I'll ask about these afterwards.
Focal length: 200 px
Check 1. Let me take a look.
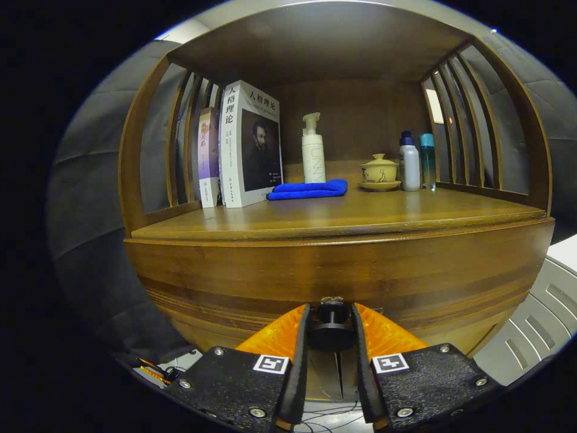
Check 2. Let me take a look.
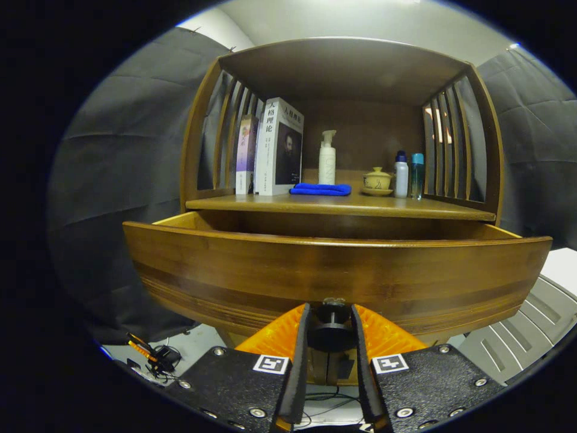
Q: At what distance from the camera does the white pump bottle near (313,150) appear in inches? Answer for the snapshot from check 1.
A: Maybe 14.8 in.
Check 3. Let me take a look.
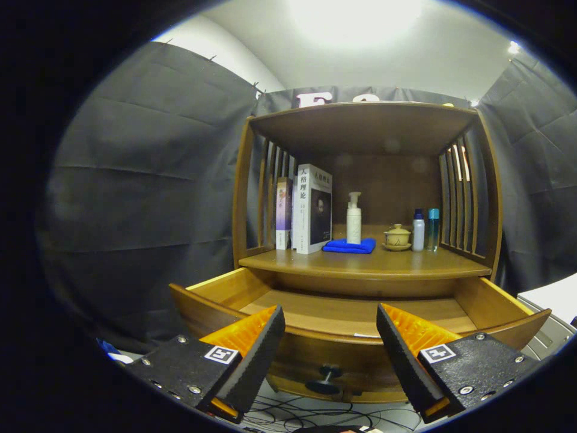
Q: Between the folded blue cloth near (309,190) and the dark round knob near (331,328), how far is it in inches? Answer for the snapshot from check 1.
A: Somewhere around 11.0 in.
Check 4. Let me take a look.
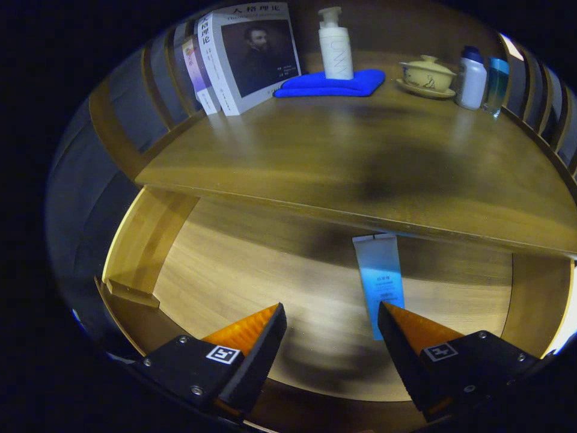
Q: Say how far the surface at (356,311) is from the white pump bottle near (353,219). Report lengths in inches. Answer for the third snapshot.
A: That's roughly 12.2 in.
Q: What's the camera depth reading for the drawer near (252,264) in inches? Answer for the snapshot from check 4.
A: The depth is 9.1 in.
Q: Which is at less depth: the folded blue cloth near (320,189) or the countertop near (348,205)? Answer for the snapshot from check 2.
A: The countertop, I think.
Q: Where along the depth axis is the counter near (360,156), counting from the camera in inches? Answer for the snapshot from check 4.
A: The depth is 4.7 in.
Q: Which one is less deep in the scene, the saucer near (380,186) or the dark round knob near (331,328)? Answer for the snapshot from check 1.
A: The dark round knob, it seems.
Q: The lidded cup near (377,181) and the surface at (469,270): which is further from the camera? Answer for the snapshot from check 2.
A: The lidded cup near (377,181) is further away.
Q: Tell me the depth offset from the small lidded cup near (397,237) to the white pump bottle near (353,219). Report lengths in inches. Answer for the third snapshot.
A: 3.0 in, approximately.
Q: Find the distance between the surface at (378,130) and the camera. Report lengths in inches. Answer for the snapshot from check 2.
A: Its depth is about 21.1 in.
